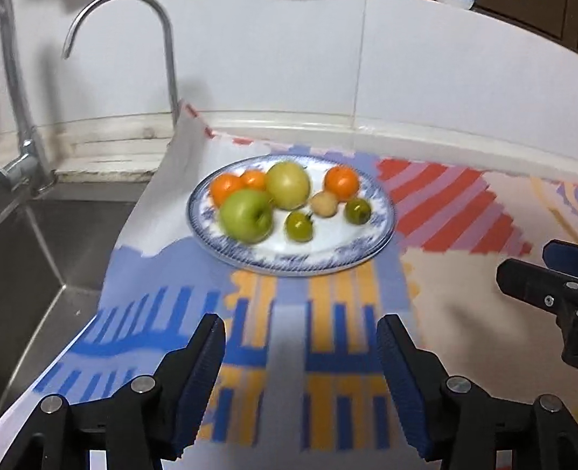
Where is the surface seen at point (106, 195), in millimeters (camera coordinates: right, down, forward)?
(-255, -55, 412)

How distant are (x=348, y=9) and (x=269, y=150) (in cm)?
22.1

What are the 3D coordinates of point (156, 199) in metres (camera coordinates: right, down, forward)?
(-0.145, -0.039, 0.340)

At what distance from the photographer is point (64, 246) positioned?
453 mm

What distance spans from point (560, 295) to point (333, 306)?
0.173m

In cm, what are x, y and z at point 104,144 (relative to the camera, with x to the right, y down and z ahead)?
(-30.4, -14.9, 47.2)

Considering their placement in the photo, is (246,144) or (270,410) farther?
(246,144)

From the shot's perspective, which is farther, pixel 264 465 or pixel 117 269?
pixel 117 269

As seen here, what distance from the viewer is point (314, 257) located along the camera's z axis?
0.939ft

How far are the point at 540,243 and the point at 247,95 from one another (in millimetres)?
436

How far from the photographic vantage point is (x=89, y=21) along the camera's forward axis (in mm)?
356

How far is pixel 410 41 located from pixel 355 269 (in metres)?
0.313

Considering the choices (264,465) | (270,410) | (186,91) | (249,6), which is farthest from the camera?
(186,91)

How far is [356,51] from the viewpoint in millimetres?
382

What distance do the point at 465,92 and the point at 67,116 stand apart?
0.641 meters

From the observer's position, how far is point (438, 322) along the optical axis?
240 millimetres

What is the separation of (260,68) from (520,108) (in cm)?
39.5

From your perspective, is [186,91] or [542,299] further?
[186,91]

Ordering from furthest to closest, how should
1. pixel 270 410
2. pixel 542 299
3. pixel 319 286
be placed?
pixel 319 286 → pixel 270 410 → pixel 542 299

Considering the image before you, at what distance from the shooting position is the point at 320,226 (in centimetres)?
33.3

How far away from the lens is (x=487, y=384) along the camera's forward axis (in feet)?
0.631

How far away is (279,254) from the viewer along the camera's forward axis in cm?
29.0

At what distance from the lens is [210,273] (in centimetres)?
27.6
